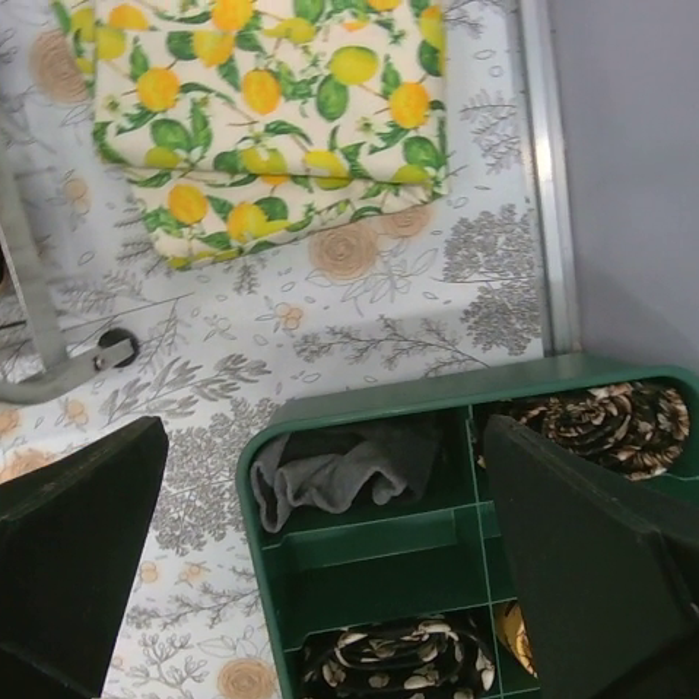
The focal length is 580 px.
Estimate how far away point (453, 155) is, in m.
0.33
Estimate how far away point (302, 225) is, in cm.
31.4
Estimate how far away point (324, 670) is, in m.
0.33
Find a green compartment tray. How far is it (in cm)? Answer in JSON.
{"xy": [372, 562], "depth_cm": 36.9}
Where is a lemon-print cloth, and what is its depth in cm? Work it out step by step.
Position in the image: (264, 123)
Endpoints: (94, 135), (444, 126)
Apparent span = sqrt((444 - 94)^2 + (135 - 126)^2) = 350 px
Actual span: about 18.2 cm
Distance from the camera = focal length * actual span / apparent span = 580 * 18.2 / 350 = 30.2 cm
